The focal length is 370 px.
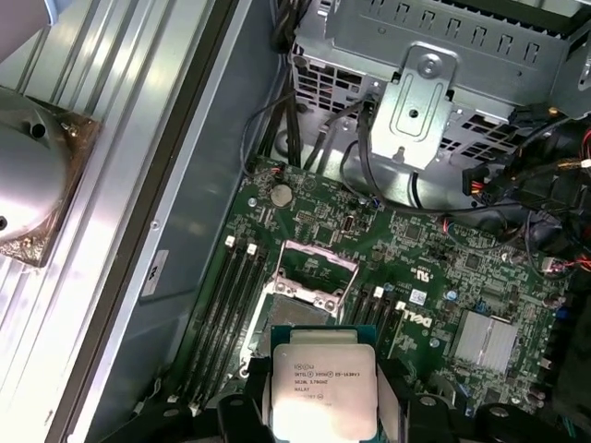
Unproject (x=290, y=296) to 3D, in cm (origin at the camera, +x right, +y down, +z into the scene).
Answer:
(-0.4, 6.3, 32.5)

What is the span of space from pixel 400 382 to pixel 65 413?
166 millimetres

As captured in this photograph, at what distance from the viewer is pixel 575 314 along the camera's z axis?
0.989ft

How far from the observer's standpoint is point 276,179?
1.104 ft

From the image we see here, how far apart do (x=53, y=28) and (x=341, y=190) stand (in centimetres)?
35.3

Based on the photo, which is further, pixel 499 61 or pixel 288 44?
pixel 288 44

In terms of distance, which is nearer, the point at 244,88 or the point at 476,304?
the point at 244,88

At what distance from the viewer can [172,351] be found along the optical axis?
1.066 feet

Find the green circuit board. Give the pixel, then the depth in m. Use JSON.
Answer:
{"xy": [443, 268], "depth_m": 0.324}

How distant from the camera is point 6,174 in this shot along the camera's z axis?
304 millimetres

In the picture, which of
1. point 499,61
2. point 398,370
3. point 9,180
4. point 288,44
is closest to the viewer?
point 398,370

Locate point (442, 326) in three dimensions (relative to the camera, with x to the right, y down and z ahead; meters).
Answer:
(0.130, 0.088, 0.320)

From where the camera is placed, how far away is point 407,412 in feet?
0.33

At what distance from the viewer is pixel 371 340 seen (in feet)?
0.50

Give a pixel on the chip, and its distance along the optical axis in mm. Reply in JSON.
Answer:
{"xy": [322, 379], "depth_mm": 139}

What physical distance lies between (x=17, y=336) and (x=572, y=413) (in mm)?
504

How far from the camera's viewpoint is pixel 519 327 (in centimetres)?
31.6

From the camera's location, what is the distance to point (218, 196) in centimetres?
29.3

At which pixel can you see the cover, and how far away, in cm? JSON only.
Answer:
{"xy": [319, 266], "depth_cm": 33.0}

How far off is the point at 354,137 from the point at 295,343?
251mm
